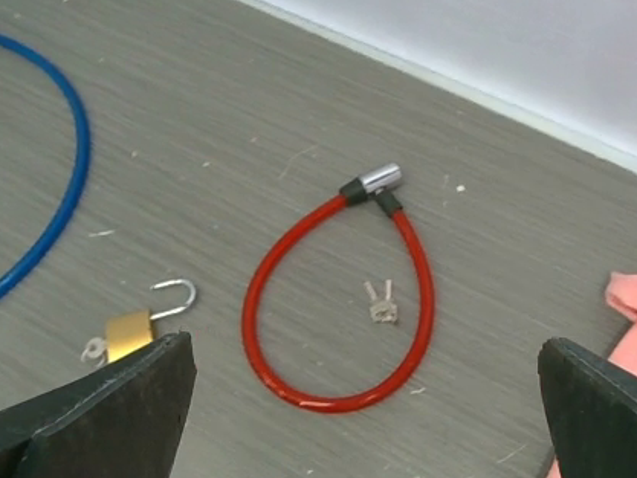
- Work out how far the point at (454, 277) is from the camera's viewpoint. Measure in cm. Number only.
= 55.0
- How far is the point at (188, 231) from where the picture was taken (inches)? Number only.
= 23.6
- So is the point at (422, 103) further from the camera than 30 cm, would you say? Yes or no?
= yes
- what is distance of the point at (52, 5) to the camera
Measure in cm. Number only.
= 77.3
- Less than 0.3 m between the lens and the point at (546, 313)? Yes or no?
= no
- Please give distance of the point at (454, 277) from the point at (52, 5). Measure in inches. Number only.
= 23.3
